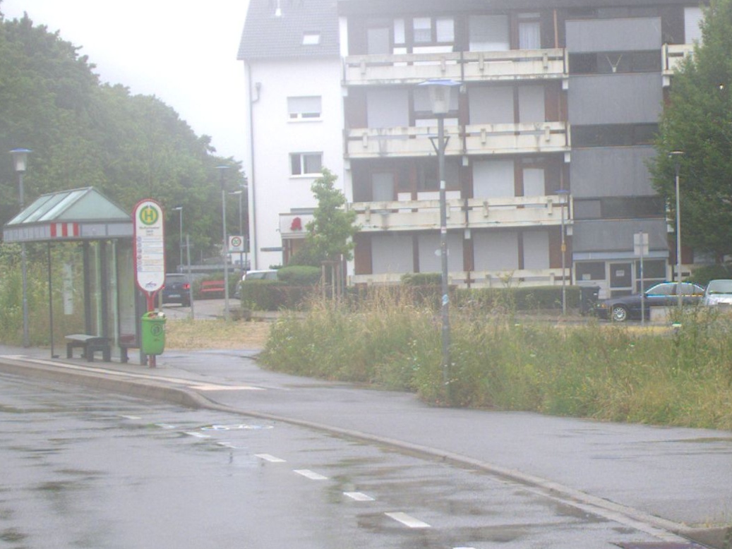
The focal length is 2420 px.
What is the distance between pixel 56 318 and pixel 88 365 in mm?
10258

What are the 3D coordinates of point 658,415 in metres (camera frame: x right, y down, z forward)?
(3.18, 1.53, 26.18)

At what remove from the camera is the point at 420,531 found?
1489 centimetres

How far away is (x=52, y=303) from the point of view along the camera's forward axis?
53.5 m

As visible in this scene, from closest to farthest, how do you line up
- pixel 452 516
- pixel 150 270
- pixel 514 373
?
pixel 452 516, pixel 514 373, pixel 150 270

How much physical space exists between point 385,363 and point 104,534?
27.4 feet

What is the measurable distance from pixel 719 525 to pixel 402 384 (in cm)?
1913

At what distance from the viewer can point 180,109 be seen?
53.5 meters

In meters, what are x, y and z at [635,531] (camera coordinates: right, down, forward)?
(1.62, 1.54, 14.45)

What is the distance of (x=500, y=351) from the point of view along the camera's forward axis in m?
31.7

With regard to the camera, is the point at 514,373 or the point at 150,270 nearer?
the point at 514,373

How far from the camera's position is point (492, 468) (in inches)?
774

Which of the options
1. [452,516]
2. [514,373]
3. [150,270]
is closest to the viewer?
[452,516]

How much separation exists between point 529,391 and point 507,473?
11.1 m

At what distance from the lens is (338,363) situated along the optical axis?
39207 mm

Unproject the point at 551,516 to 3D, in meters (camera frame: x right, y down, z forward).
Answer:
(1.18, 1.53, 15.39)

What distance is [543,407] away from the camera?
29.7 m

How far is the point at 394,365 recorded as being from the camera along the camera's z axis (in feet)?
119

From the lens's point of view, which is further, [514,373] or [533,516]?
[514,373]

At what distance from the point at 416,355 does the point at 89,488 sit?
947 centimetres

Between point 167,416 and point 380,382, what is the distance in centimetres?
753

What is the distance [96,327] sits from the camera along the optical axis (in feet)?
172
